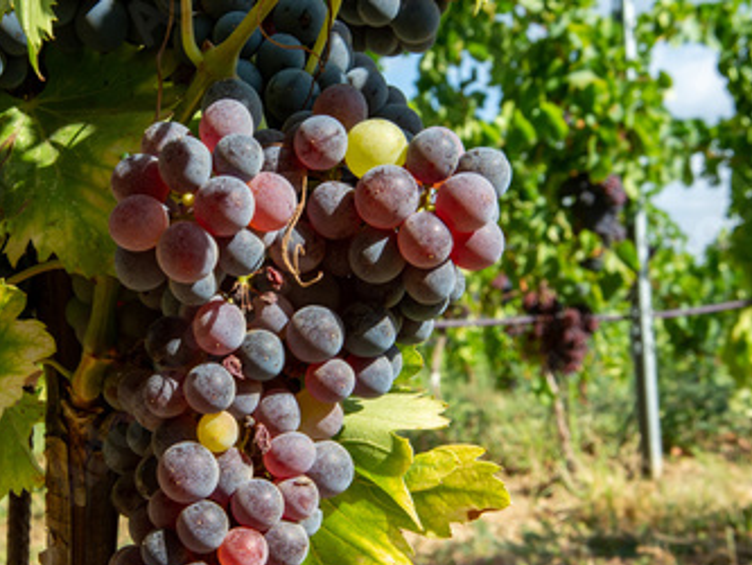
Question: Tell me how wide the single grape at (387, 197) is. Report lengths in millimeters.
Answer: Around 18 mm.

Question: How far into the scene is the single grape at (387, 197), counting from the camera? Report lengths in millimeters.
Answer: Around 387 mm.

